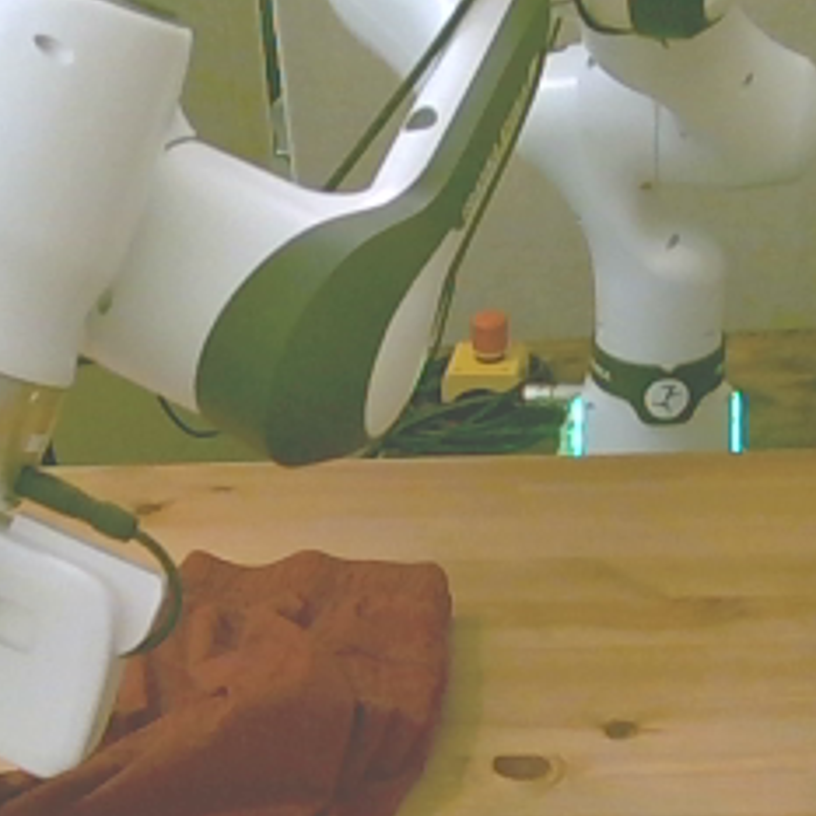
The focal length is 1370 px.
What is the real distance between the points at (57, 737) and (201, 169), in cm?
21.6
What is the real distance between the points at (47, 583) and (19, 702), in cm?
4.4
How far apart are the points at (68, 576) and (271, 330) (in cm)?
11.1
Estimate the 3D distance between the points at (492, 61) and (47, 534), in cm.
26.7
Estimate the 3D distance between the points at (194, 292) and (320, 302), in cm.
4.7
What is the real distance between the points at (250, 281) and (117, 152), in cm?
6.7
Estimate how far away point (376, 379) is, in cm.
50.4
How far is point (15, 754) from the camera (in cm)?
47.9
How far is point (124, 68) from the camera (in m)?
0.432
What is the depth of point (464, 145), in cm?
54.4
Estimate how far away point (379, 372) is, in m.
0.504
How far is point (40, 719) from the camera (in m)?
0.476
